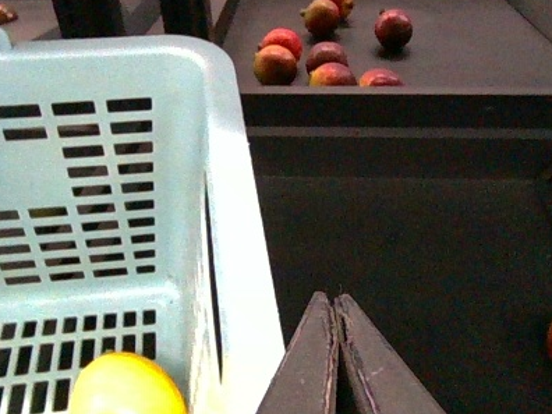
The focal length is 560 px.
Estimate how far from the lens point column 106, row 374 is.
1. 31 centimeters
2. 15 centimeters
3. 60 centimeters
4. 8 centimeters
1
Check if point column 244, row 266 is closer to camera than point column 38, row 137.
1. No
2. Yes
2
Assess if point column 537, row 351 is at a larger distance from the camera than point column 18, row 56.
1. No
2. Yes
2
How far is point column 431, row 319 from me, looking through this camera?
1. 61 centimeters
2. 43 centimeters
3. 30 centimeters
1
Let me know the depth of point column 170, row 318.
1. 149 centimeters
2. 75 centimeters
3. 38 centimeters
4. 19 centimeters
3
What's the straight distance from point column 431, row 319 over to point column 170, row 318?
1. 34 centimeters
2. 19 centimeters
1
